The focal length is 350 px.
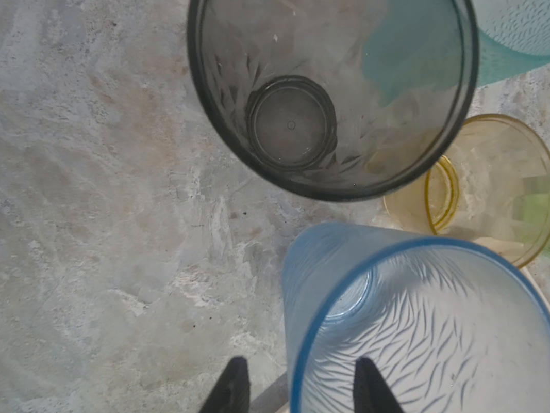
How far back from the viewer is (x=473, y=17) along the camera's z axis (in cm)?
9.4

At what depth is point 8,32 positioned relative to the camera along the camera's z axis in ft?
0.720

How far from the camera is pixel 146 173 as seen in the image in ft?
0.751

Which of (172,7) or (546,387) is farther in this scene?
(172,7)

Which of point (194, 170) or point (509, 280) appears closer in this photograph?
point (509, 280)

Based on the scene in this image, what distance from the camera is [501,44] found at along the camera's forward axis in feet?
0.393

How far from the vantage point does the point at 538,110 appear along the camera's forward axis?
0.242 metres

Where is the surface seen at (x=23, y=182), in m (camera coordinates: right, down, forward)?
(-0.152, -0.015, 0.225)

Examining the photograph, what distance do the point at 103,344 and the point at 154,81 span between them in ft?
0.516

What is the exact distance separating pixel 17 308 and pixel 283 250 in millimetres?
163

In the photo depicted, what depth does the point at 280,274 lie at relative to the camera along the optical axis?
0.782ft

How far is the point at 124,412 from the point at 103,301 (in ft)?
0.216

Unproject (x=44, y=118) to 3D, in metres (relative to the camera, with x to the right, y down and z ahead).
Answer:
(-0.141, -0.052, 0.224)

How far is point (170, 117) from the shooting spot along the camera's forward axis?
22.8 cm

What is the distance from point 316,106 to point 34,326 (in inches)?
8.51

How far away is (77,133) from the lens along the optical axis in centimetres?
22.5

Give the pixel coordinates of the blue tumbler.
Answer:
(459, 342)
